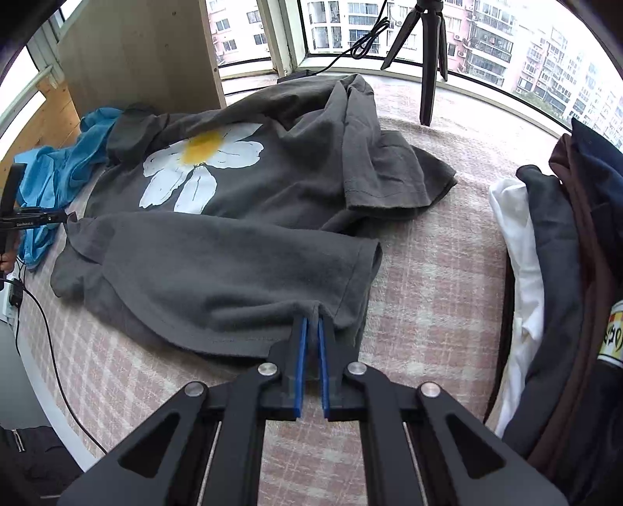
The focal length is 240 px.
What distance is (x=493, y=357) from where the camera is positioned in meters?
0.14

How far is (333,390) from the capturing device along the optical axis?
7.1 cm

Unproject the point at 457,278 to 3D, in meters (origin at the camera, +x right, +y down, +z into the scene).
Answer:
(0.121, 0.015, 0.170)

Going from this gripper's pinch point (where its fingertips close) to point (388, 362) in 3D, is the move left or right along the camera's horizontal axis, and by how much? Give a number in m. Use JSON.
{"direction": "right", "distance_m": 0.055}

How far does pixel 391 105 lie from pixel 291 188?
0.21 m

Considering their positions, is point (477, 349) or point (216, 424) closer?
point (216, 424)

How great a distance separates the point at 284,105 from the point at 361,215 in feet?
0.60

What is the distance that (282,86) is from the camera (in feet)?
0.85

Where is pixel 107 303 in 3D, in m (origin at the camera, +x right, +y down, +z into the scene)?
(-0.213, 0.046, 0.186)

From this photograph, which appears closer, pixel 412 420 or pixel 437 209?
pixel 412 420

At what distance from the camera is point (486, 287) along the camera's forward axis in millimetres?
162

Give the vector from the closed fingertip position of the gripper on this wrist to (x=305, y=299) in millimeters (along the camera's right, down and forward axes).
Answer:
(-4, -10, 33)

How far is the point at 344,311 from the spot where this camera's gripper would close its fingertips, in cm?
3.1

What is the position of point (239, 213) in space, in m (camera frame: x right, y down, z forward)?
(-0.063, -0.042, 0.211)

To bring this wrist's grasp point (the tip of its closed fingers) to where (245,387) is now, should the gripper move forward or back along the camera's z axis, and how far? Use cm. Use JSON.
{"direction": "back", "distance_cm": 6.2}

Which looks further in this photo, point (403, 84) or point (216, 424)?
point (403, 84)

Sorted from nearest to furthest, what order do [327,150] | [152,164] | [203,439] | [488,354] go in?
1. [203,439]
2. [488,354]
3. [327,150]
4. [152,164]

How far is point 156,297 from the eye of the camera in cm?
17.7

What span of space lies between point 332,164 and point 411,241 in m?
0.09

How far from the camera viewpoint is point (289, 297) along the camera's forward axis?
0.16 meters

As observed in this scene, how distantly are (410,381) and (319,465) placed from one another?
0.300ft

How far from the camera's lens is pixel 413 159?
0.18 meters

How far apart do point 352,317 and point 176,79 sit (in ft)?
1.50

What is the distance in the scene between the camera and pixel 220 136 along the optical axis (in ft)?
0.88

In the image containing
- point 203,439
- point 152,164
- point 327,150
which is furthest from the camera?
point 152,164

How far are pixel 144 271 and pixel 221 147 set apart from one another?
17.0cm

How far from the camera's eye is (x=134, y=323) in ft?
0.57
